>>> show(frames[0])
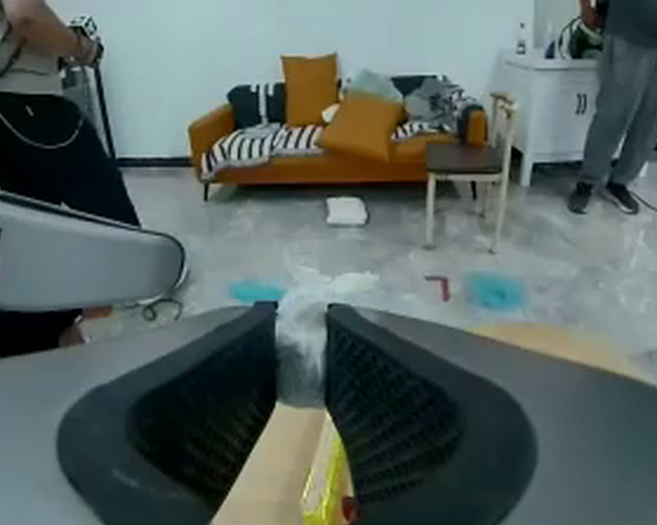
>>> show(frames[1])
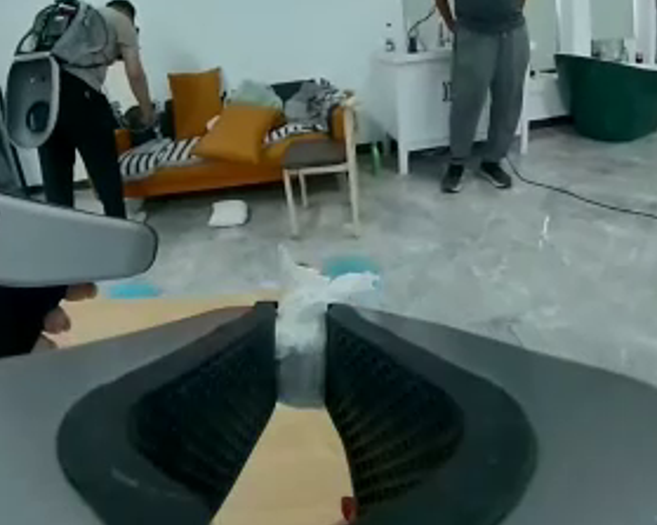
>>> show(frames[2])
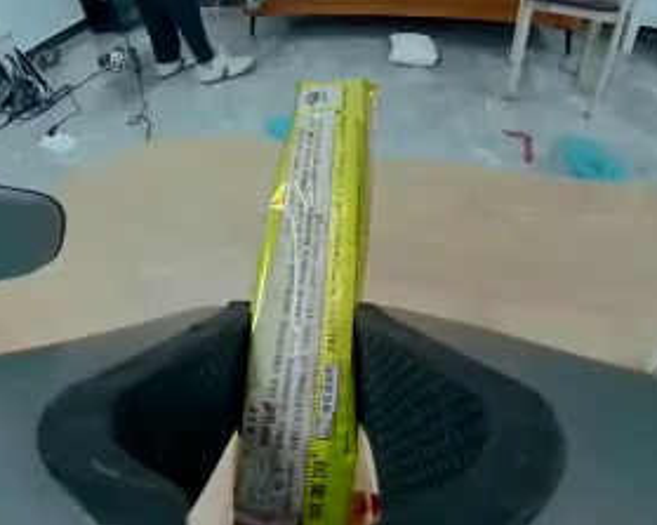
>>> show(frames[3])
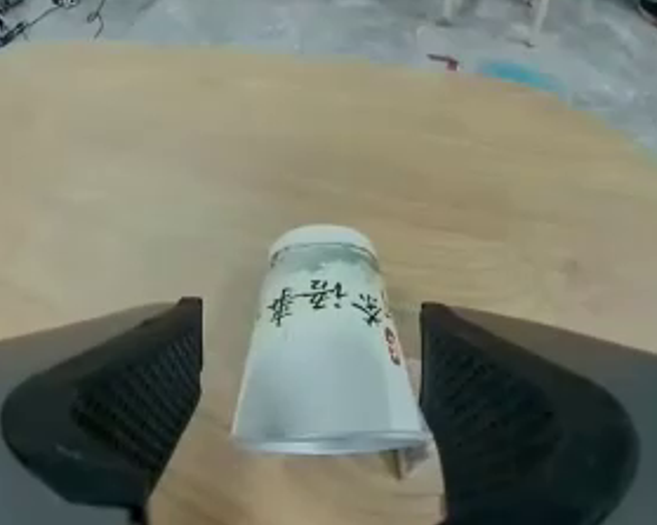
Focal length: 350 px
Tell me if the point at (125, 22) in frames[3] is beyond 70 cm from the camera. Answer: yes
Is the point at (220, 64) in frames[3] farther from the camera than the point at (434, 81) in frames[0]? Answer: no
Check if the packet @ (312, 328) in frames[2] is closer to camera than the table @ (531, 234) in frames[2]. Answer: yes
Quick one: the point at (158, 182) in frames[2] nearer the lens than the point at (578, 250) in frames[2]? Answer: no
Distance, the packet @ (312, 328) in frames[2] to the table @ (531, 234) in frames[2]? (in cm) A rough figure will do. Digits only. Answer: 30
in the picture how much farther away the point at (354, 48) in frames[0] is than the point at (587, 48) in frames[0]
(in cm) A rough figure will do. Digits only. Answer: 48
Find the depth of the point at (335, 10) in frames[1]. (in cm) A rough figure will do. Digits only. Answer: 202
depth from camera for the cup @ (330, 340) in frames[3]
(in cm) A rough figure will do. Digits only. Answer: 13
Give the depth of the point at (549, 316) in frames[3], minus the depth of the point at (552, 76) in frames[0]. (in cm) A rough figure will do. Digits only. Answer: -146
